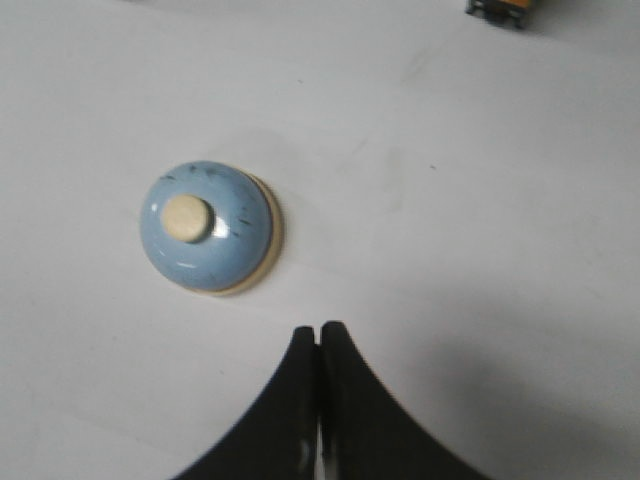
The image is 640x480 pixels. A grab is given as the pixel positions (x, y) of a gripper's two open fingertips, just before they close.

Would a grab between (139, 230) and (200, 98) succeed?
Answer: No

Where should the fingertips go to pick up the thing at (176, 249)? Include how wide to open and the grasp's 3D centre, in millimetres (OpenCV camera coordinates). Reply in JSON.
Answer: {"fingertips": [[178, 308], [251, 154]], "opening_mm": 82, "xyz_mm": [-49, 1, 238]}

